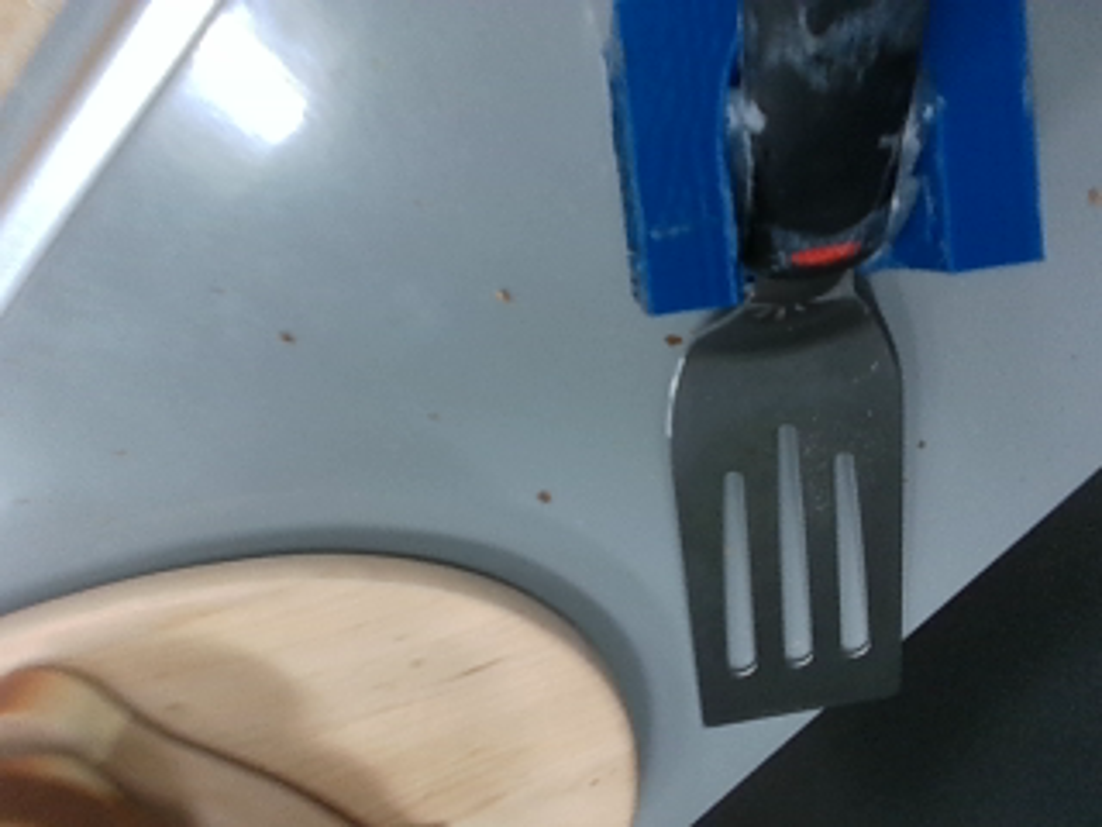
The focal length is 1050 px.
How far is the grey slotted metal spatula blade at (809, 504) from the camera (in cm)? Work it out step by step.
Physical span ~ 4.2 cm
Opposite edges: (678, 520), (901, 493)
Apparent span = sqrt((901 - 678)**2 + (520 - 493)**2) = 225 px
Depth = focal length * physical span / apparent span = 1050 * 4.2 / 225 = 19.6 cm
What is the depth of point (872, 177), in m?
0.134
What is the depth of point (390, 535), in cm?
19.9
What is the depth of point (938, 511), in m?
0.204
